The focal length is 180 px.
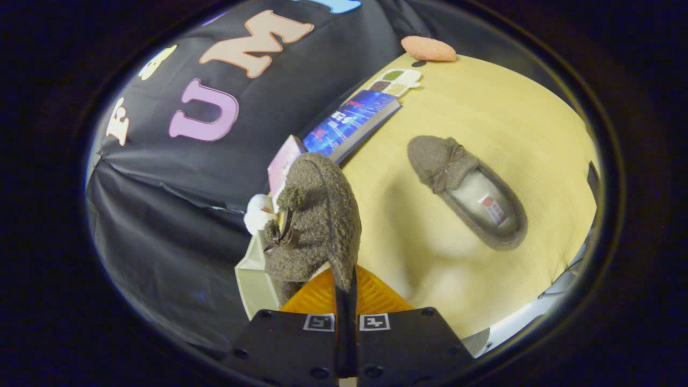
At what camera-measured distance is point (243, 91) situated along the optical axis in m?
0.452

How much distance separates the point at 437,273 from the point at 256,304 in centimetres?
39.0

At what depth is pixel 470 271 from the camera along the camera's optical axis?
18.7cm

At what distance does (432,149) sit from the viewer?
21.6 cm

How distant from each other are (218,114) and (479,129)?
840 millimetres

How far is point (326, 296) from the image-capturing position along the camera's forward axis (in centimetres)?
9.4

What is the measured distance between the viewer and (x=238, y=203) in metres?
0.852

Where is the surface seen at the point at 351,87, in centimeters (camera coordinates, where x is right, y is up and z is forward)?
(1.3, 54.9, 60.0)

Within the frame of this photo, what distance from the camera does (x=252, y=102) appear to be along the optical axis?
0.510 meters

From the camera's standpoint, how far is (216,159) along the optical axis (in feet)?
2.049

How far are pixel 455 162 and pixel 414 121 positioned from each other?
0.208 m

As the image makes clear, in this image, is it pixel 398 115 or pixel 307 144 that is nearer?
pixel 398 115

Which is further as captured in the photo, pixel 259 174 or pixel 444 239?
pixel 259 174

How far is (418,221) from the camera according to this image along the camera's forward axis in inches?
10.73

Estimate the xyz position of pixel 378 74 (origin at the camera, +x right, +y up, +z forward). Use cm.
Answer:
(10.9, 52.7, 47.9)

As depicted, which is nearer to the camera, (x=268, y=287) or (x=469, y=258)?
(x=469, y=258)

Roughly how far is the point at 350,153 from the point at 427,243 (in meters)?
0.306
